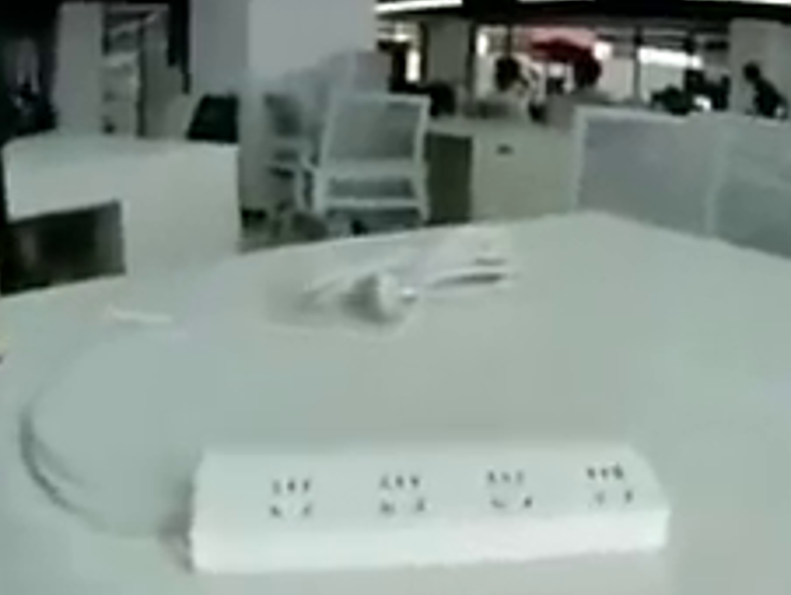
| measured depth of the white power strip at <390, 505> (centimetres) | 29 |
| the white power strip at <390, 505> estimated length (centimetres) | 20 |
